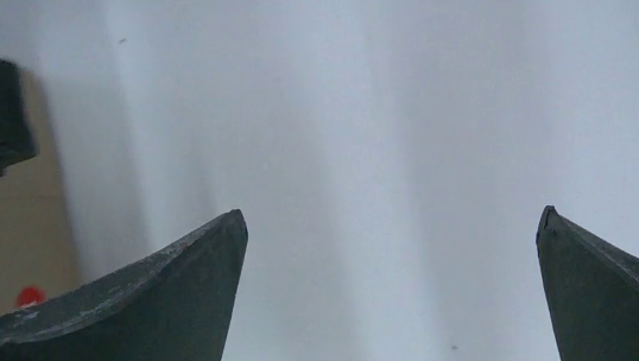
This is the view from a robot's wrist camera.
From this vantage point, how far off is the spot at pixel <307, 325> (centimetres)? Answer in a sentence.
The distance from the camera to the spot at pixel <307, 325> is 40.3 centimetres.
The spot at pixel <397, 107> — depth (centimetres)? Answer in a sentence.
Seen from the camera, the spot at pixel <397, 107> lies at a depth of 39.3 centimetres.
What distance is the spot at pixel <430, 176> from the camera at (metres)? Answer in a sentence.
From where the picture was taken, the spot at pixel <430, 176> is about 0.388 metres away.
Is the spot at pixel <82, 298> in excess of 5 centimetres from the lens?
yes
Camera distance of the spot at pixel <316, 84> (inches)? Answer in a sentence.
The estimated depth of the spot at pixel <316, 84> from the camera is 15.9 inches.
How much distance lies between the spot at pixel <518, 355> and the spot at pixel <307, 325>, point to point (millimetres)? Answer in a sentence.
distance from the spot at pixel <518, 355> to the spot at pixel <307, 325> is roughly 163 millimetres
